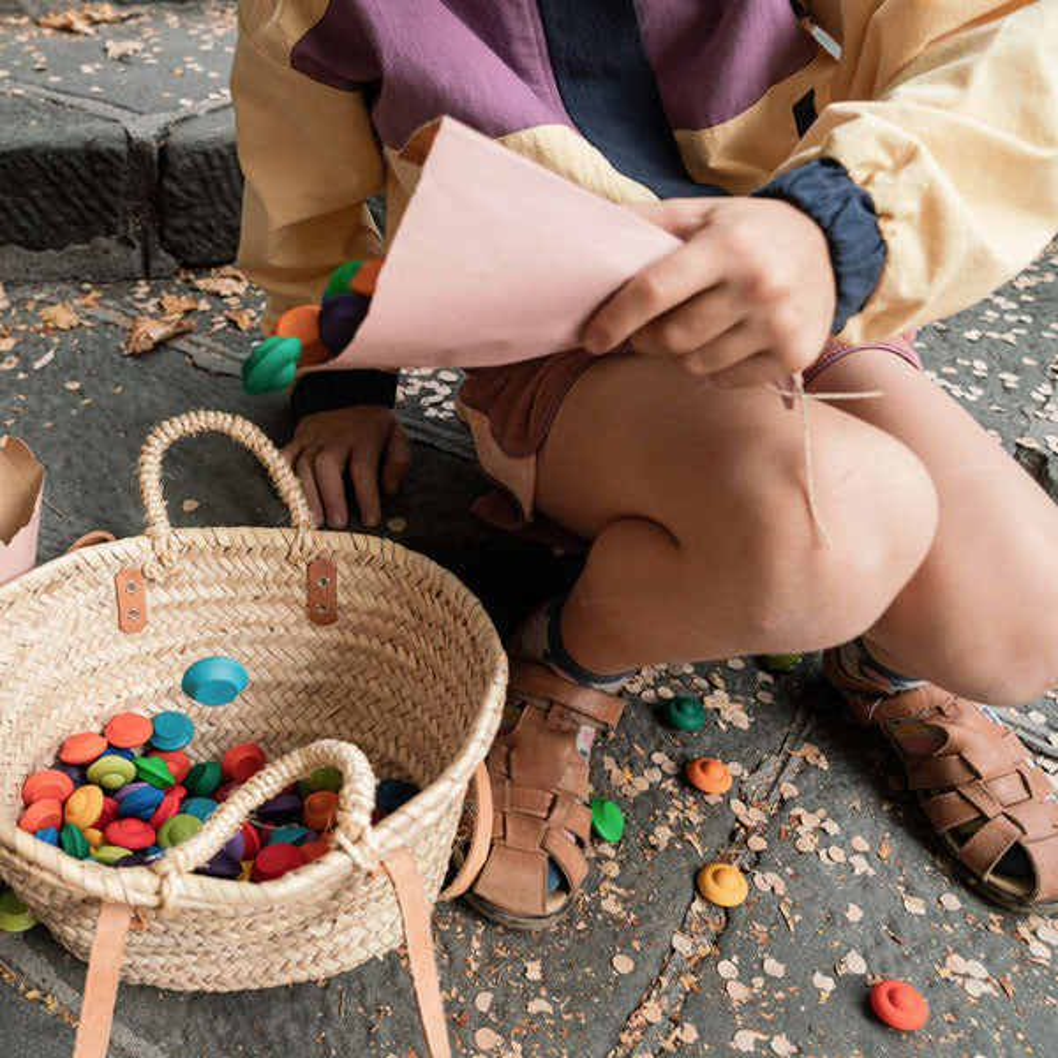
Q1. Depth reading at the basket handle at 270,787?
A1. The depth is 68.6 cm.

Q2. I want to know how far the brown leather sandal at 540,799 is from the camera.
A2. About 82.1 cm from the camera.

Q3. How much distance separates the camera from the spot at 678,103?
A3. It's roughly 82.2 cm from the lens.

Q4. What's the camera depth reading for the spot at 406,321?
A4. Its depth is about 58.9 cm.

